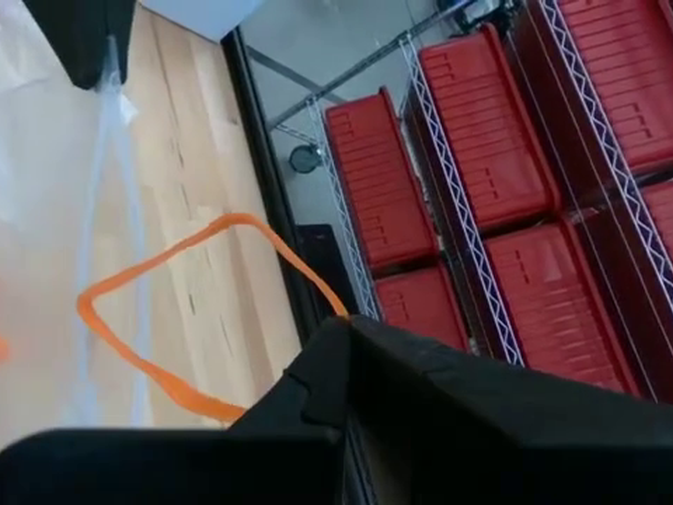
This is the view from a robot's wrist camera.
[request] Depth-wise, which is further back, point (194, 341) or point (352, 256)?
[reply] Point (352, 256)
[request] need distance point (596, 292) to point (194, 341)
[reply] 1.06 m
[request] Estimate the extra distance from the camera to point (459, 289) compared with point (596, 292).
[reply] 0.20 m
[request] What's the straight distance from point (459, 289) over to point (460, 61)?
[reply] 0.64 m
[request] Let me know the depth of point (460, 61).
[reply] 1.29 m
